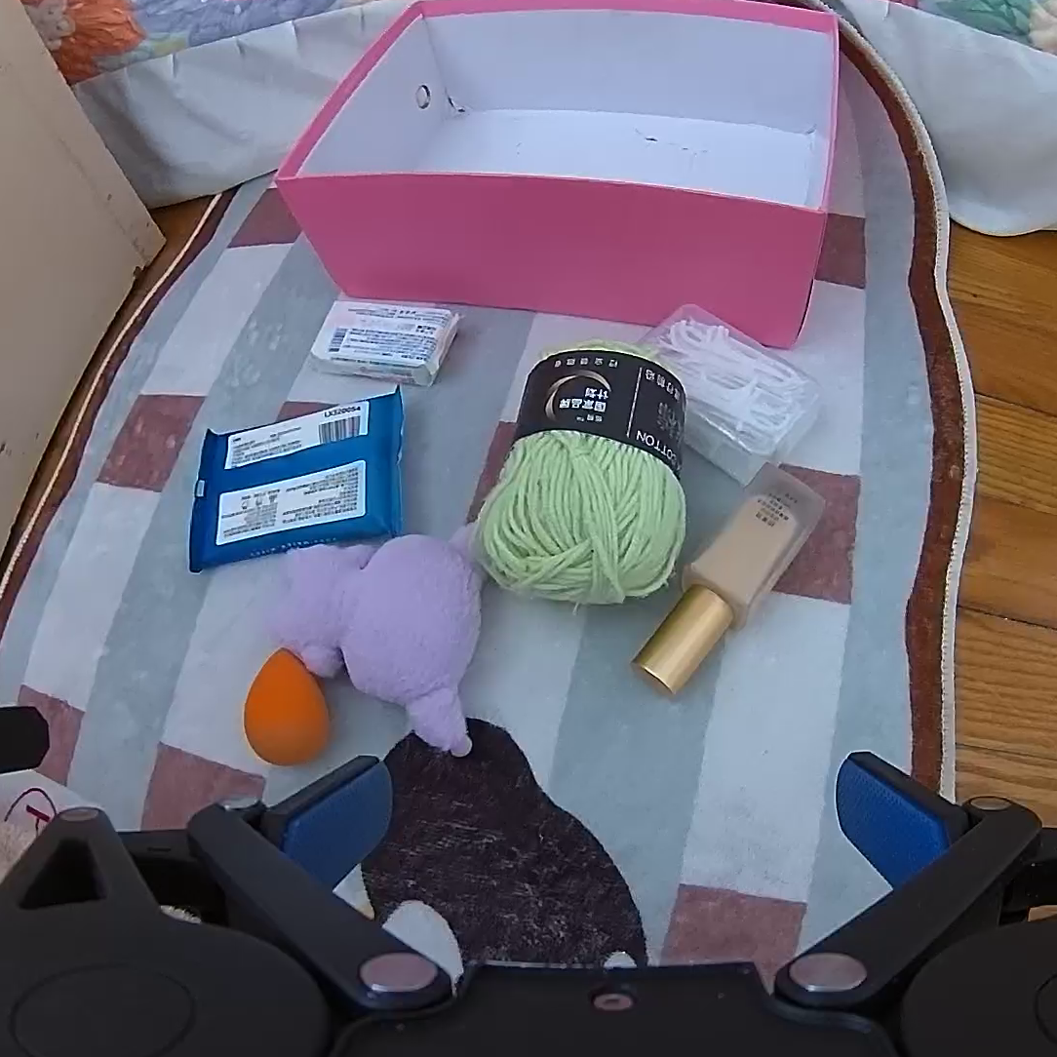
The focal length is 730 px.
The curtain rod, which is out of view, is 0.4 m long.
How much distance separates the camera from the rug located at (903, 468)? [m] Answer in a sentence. That's 0.350 m.
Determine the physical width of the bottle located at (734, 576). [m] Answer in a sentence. That'd be about 0.031 m.
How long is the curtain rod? The curtain rod is 0.4 m long.
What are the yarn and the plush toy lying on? A patterned rug on a wooden floor.
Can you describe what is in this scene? An empty pink box with a white inside sits at the back of a patterned rug. In front of it are a ball of light green yarn, a blue packet, a small white packet, a clear case of white items, a bottle with a gold cap, a purple plush toy and an orange egg-shaped sponge. A black gripper with blue pads is at the bottom of the view.
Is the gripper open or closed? The gripper is open.
